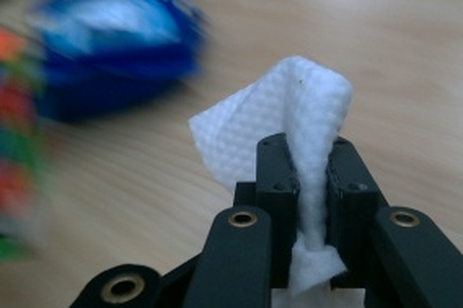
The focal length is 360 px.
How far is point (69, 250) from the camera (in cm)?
18.2
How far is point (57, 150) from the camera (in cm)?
23.6
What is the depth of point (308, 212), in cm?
8.3
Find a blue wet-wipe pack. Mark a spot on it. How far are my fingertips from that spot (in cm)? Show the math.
Where the fingertips would meet: at (300, 162), depth ≈ 11.2 cm
Blue wet-wipe pack: at (119, 30), depth ≈ 26.5 cm
Ahead = object depth - fingertip depth = 26.5 - 11.2 = 15.3 cm
Right of the fingertips ≈ -12.4 cm
Down from the fingertips ≈ -9.0 cm
Straight-line distance = √(ahead² + right² + down²) = √(15.3² + (-12.4)² + (-9.0)²) = 21.7 cm
